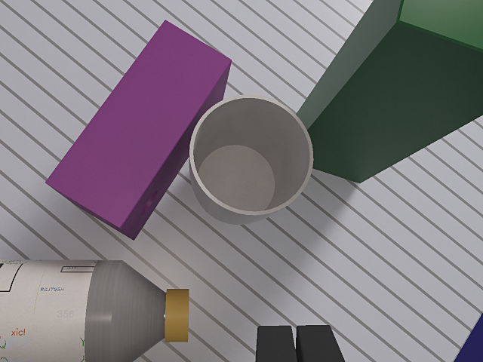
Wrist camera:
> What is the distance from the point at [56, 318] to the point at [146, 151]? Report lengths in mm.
96
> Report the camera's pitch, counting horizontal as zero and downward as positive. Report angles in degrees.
75
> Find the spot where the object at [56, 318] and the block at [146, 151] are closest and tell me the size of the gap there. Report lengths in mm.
15
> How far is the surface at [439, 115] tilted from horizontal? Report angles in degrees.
90
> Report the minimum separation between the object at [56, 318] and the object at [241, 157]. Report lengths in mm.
46
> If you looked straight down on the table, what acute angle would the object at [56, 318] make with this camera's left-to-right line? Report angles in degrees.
0
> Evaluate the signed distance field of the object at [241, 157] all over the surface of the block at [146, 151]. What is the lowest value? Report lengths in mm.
4
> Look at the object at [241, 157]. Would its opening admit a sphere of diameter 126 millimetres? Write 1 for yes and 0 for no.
0
